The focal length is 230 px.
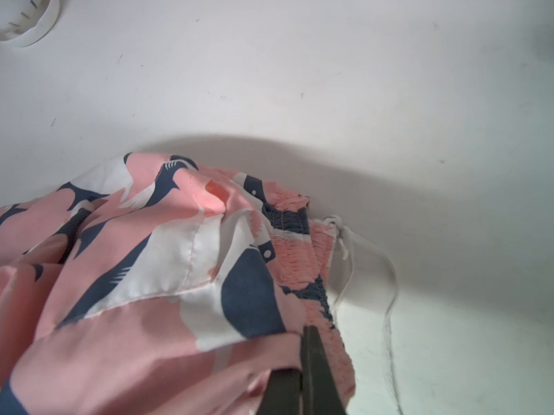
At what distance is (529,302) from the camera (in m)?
0.15

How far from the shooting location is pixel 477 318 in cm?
15.8

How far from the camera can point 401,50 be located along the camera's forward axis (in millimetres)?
229

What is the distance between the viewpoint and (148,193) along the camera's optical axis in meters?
0.19

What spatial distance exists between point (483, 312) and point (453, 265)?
3.5 cm

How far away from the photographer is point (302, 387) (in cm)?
6.7

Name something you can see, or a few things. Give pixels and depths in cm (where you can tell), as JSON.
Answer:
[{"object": "loose white drawstring", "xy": [394, 282], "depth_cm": 17.8}, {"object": "gathered elastic waistband", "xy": [300, 251]}]

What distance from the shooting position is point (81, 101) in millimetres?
318

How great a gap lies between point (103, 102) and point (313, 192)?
286 mm

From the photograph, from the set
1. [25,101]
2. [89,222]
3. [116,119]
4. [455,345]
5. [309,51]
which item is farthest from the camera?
[25,101]

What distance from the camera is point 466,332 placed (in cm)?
15.8

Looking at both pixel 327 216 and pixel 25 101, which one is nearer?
pixel 327 216

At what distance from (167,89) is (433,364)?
14.29 inches

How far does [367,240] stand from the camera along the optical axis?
191 mm

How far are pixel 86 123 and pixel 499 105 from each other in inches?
17.58

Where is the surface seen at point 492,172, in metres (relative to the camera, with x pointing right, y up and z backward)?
(0.181, 0.028, -0.180)

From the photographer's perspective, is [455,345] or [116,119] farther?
[116,119]

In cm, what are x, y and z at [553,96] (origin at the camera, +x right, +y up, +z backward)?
(24.2, 9.1, -18.2)
